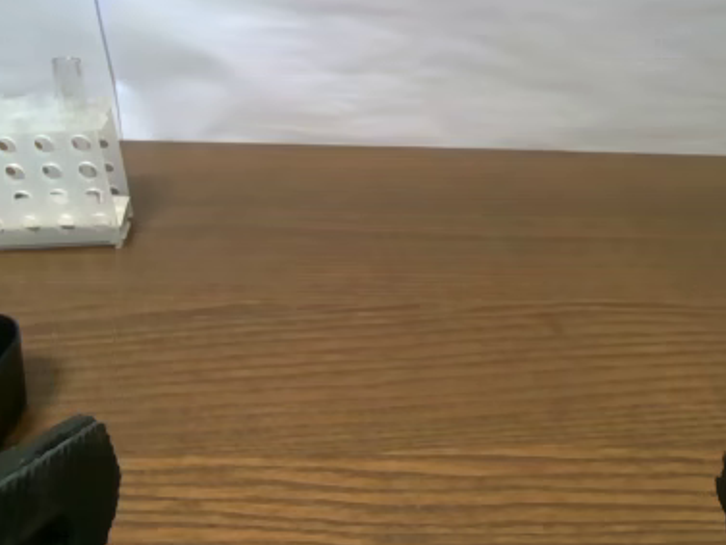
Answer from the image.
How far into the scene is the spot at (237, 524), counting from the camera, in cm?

About 28.4 cm from the camera.

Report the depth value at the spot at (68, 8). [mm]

It's roughly 559 mm from the lens.

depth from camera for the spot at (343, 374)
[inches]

Depth: 14.2 in.

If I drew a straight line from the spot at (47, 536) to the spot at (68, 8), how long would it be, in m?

Looks like 0.581 m.

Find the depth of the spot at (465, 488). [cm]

Close to 29.8 cm.

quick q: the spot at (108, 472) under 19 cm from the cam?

yes

